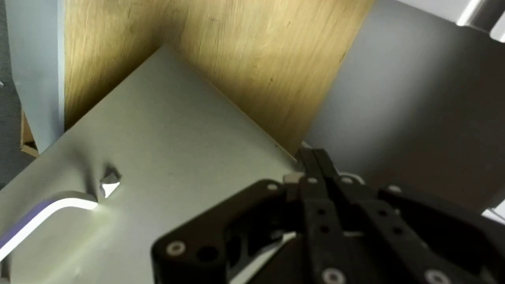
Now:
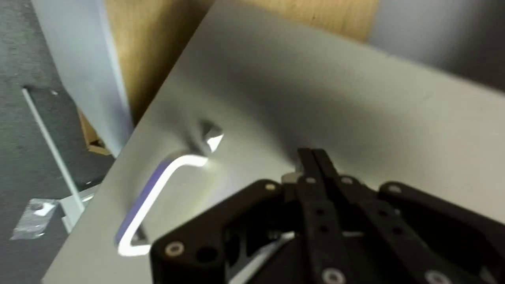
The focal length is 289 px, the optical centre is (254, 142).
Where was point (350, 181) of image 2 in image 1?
on the gripper
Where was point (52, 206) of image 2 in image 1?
out of view
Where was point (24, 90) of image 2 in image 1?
out of view
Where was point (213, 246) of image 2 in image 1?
on the gripper
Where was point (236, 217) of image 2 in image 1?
on the gripper
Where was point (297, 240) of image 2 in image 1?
on the gripper
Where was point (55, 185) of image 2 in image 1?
out of view
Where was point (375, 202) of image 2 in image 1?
on the gripper
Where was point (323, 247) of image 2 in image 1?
on the gripper
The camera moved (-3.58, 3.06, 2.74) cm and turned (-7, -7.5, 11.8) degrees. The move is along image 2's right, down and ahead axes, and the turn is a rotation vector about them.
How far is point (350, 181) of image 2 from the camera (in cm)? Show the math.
Same point in image 1: it moves with the camera, so can't triangulate
Depth ≈ 12.5 cm
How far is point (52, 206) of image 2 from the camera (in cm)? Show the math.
Same point in image 1: out of view, so can't triangulate
Depth ≈ 148.9 cm
